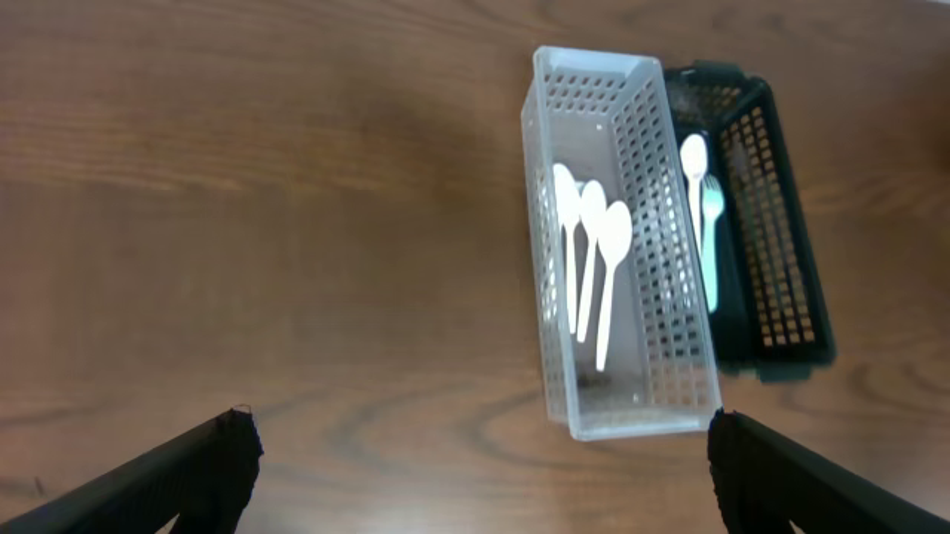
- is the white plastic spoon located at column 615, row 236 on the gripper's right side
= yes
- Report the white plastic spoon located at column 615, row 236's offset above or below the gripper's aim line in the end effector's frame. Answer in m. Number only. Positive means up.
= -0.113
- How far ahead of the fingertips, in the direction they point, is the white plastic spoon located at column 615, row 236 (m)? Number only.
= 0.378
